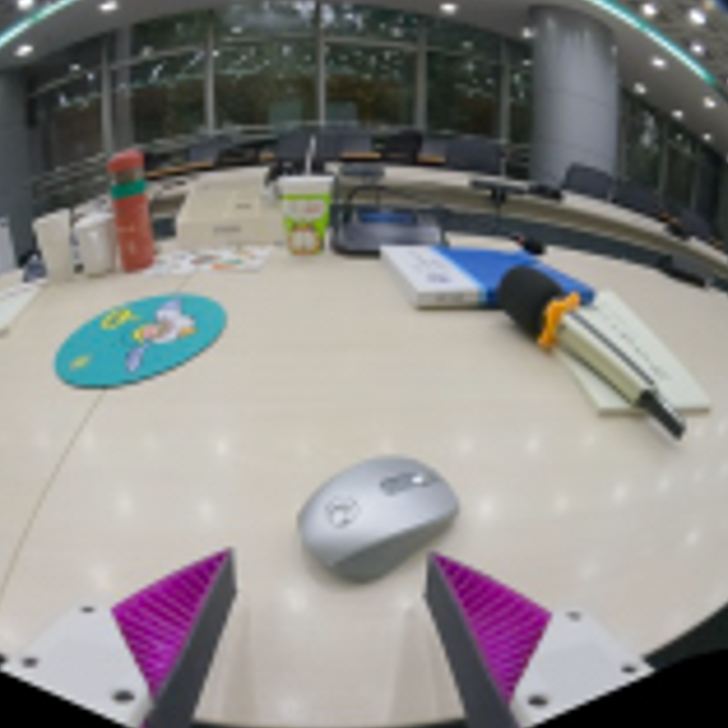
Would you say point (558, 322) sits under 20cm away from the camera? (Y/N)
N
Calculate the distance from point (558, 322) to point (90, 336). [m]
Somewhere around 0.553m.
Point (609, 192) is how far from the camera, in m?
2.908m from the camera.
